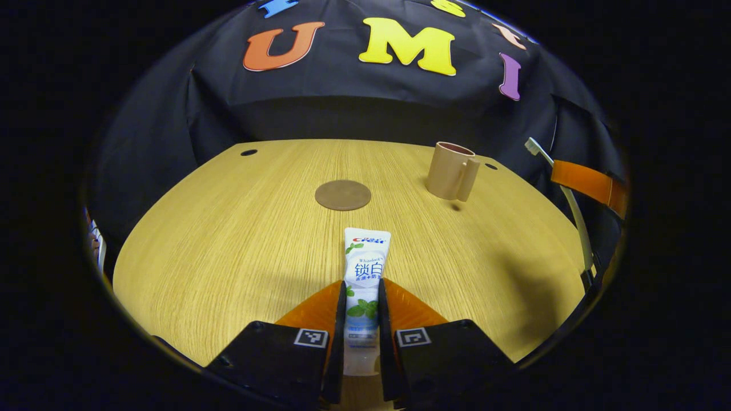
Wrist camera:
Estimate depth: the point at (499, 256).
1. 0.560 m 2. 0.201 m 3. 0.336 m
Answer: 2
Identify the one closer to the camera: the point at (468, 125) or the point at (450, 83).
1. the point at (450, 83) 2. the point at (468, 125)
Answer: 1
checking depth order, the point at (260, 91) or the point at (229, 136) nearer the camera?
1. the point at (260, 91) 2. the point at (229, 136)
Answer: 1
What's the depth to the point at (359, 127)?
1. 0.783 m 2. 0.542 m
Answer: 2
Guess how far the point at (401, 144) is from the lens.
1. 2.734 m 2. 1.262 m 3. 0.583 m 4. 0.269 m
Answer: 3
